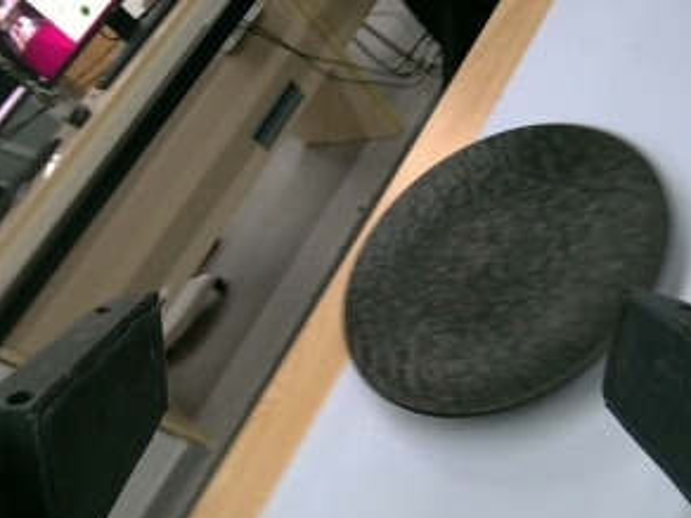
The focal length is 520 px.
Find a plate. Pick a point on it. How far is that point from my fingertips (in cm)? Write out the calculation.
Where the fingertips would meet: at (373, 317), depth ≈ 11.4 cm
Plate: at (507, 268), depth ≈ 31.1 cm
Ahead = object depth − fingertip depth = 31.1 − 11.4 = 19.7 cm
Right of the fingertips ≈ 9.8 cm
Down from the fingertips ≈ -1.7 cm
Distance = √(ahead² + right² + down²) = √(19.7² + 9.8² + (-1.7)²) = 22.1 cm
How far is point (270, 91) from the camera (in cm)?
138.8
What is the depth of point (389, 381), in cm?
30.7
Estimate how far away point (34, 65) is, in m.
1.379
